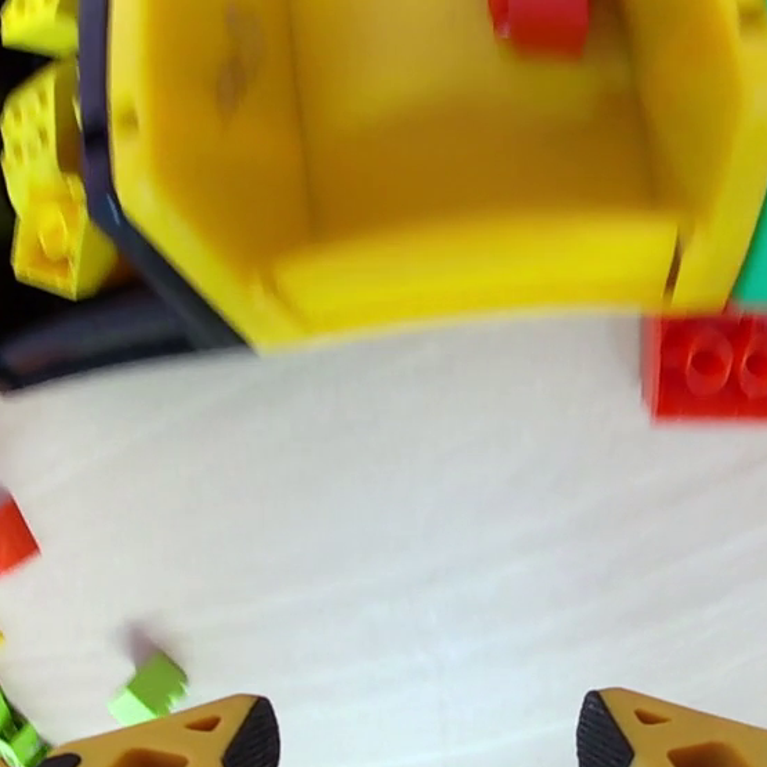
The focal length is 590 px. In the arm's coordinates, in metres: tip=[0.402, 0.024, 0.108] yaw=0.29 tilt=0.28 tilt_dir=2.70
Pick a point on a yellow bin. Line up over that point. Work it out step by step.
Yellow bin: at (469, 270)
Going straight down, the gripper lands at: (490, 498)
Gap right in the picture ≈ -0.003 m
Gap up in the picture ≈ 0.072 m
Picture right, in the arm's axes = (cos(yaw), sin(yaw)) = (cos(0.29), sin(0.29)) = (0.958, 0.286)
Picture up, in the arm's axes = (-sin(yaw), cos(yaw)) = (-0.286, 0.958)
Move = gap right × picture right + gap up × picture up = -0.003 × (0.958, 0.286) + 0.072 × (-0.286, 0.958) = (-0.023, 0.068) m
Target = tip + move = (0.402, 0.024) + (-0.023, 0.068) = (0.379, 0.092) m
Length of the move = √((-0.023)² + 0.068²) = 0.072 m
Already lined up (within 0.02 m)? 0.072 ≥ 0.02, so no
